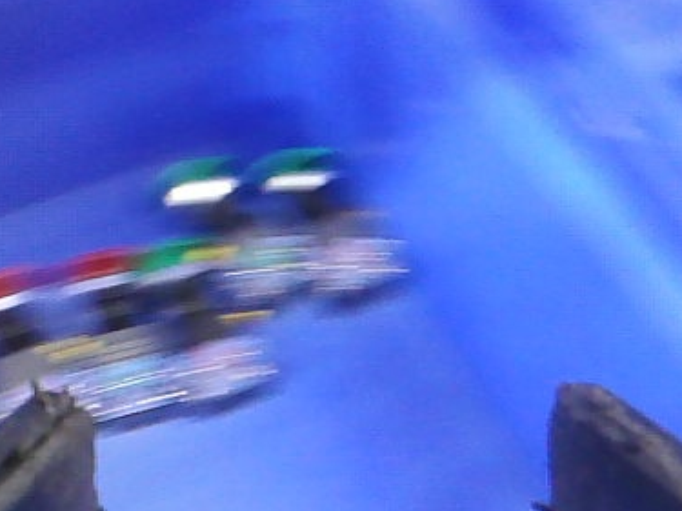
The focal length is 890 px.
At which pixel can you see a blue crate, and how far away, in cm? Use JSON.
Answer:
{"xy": [2, 80], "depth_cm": 35.4}

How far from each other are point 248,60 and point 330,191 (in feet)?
0.241

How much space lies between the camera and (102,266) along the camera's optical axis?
392 mm

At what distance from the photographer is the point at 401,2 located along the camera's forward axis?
0.329 metres

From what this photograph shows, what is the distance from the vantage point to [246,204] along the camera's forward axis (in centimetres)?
42.3

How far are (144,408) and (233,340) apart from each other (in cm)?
4.7

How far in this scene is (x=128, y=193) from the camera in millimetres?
444

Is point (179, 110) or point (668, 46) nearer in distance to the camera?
point (179, 110)

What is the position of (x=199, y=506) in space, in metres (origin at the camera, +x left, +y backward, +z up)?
(0.060, -0.378, -0.106)

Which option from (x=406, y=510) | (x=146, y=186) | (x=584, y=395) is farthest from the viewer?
(x=146, y=186)

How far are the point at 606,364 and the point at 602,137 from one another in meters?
0.084

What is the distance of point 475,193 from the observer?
13.35 inches

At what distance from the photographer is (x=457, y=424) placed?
40.7 cm

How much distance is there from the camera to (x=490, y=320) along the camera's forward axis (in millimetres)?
370

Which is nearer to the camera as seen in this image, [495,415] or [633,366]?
[633,366]

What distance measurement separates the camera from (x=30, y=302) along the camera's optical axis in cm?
39.3

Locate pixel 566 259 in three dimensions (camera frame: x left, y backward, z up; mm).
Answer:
(-75, -303, -1)

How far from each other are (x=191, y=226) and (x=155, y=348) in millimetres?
66
